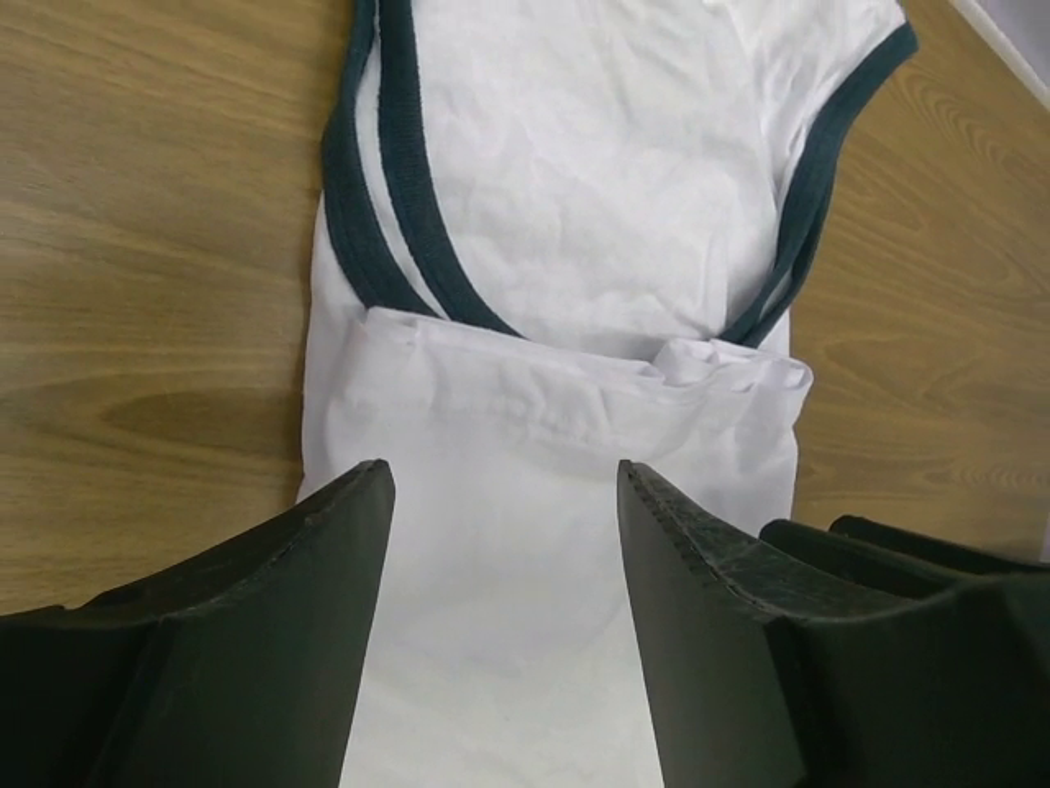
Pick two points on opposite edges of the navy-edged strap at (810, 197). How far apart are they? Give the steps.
Physical size ≈ 17.7 cm
Edges: (740, 344), (889, 35)
Size in the image = √((889 − 740)² + (344 − 35)²) = 343 px
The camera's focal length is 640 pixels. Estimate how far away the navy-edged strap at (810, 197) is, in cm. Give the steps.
Depth = focal length × physical size / size in the image = 640 × 17.7 / 343 = 33.0 cm
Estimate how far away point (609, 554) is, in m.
0.283
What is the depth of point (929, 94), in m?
0.401
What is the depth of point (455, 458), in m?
0.236
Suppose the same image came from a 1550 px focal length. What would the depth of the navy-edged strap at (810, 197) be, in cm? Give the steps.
Depth = focal length × physical size / size in the image = 1550 × 17.7 / 343 = 80.0 cm
